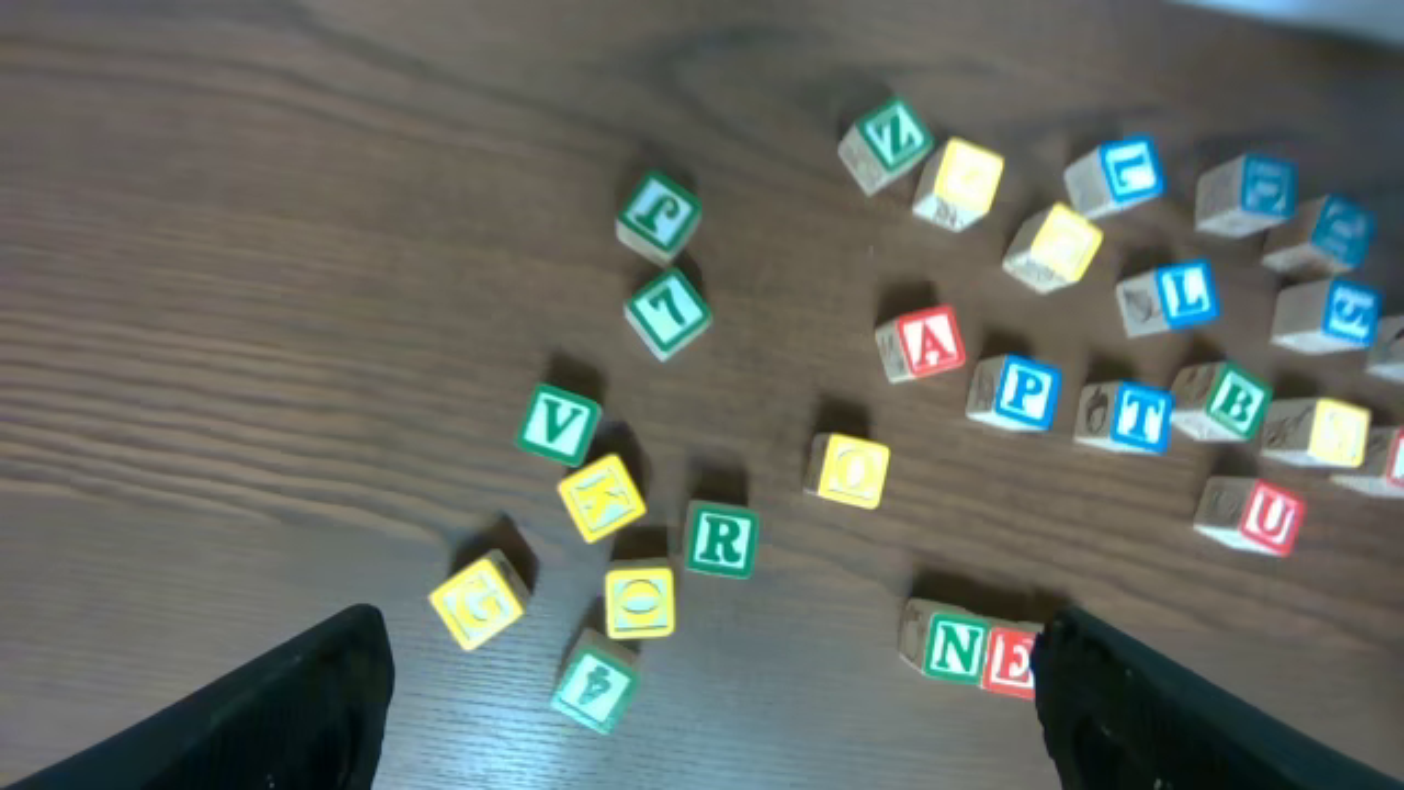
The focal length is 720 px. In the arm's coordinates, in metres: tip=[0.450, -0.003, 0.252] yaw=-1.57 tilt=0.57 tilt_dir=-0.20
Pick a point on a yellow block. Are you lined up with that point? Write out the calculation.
Yellow block: at (602, 497)
Where the gripper would land: (637, 523)
Error right in the picture ≈ -0.016 m
Error up in the picture ≈ 0.012 m
Picture right, in the arm's axes = (cos(yaw), sin(yaw)) = (cos(-1.57), sin(-1.57)) = (0.001, -1.000)
Picture up, in the arm's axes = (-sin(yaw), cos(yaw)) = (1.000, 0.001)
Move = error right * picture right + error up * picture up = -0.016 * (0.001, -1.000) + 0.012 * (1.000, 0.001) = (0.012, 0.016) m
New position = tip + move = (0.450, -0.003) + (0.012, 0.016) = (0.462, 0.013) m
Length of the move = sqrt(0.012^2 + 0.016^2) = 0.02000 m
Lined up (within 0.02 m)? 0.02000 >= 0.02, so no
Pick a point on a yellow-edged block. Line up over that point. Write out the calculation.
Yellow-edged block: at (479, 600)
Where the gripper would land: (637, 523)
Error right in the picture ≈ -0.068 m
Error up in the picture ≈ -0.033 m
Picture right, in the arm's axes = (cos(yaw), sin(yaw)) = (cos(-1.57), sin(-1.57)) = (0.001, -1.000)
Picture up, in the arm's axes = (-sin(yaw), cos(yaw)) = (1.000, 0.001)
Move = error right * picture right + error up * picture up = -0.068 * (0.001, -1.000) + (-0.033) * (1.000, 0.001) = (-0.033, 0.068) m
New position = tip + move = (0.450, -0.003) + (-0.033, 0.068) = (0.417, 0.065) m
Length of the move = sqrt((-0.033)^2 + 0.068^2) = 0.076 m
Lined up before moving (within 0.02 m)? 0.076 >= 0.02, so no
